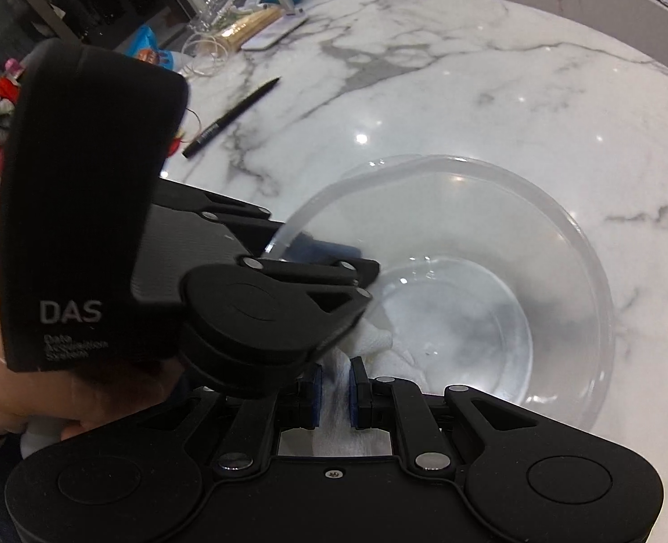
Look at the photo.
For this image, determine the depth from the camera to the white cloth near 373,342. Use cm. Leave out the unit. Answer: 13.8
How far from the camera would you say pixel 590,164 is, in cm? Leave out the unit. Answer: 19.3
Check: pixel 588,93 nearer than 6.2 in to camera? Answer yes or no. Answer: no
